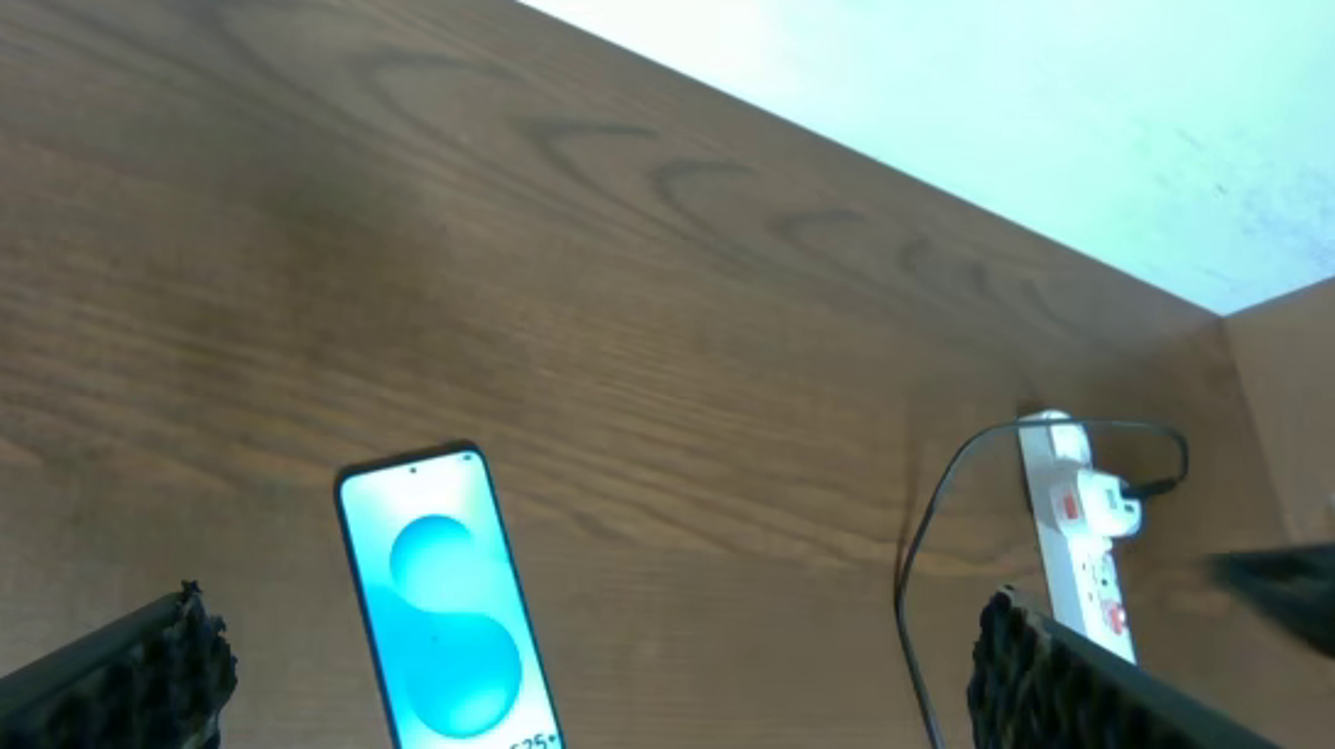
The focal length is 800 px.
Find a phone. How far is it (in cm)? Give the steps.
Pixel: (451, 644)
Endpoints: (372, 646), (526, 607)
Size in the image = √((526 - 372)² + (646 - 607)²) = 159 px
Actual size ≈ 7.4 cm
Depth = focal length · actual size / size in the image = 800 · 7.4 / 159 = 37.2 cm
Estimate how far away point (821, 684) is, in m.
0.47
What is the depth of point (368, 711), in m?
0.35
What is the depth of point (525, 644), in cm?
38.3
